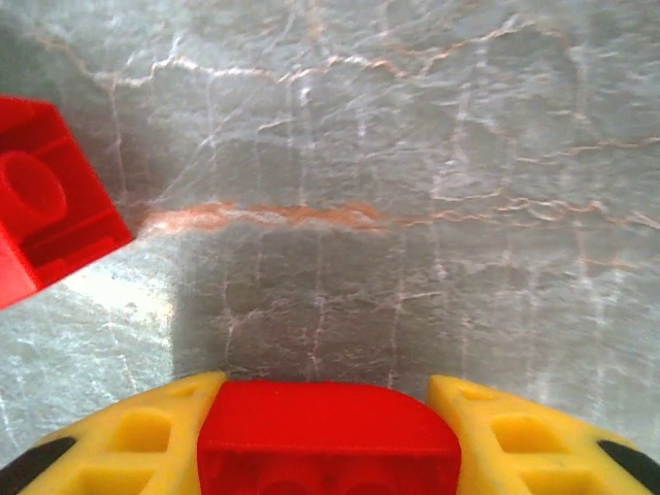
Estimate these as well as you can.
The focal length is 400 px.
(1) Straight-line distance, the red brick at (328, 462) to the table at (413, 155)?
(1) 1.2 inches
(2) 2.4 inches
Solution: 2
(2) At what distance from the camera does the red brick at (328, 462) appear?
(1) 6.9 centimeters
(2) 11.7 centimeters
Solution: 1
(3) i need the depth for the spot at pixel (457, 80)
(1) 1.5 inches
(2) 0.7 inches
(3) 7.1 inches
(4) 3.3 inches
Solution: 4
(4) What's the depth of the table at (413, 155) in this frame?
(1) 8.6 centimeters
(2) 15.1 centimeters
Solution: 1
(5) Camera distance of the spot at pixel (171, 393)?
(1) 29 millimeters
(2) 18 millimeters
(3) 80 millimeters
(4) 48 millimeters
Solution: 3
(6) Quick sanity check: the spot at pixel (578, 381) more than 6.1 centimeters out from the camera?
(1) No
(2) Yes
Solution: 2
